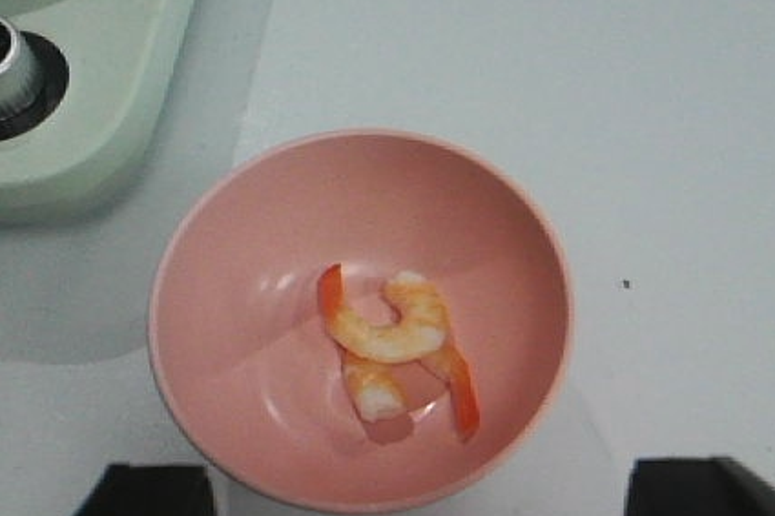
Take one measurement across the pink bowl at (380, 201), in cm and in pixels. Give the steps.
True span ≈ 13.2 cm
Edge pixels: (150, 320), (571, 320)
Span in pixels = 571 - 150 = 421 px
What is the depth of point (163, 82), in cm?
34.9
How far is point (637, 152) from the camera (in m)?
0.38
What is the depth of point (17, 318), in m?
0.35
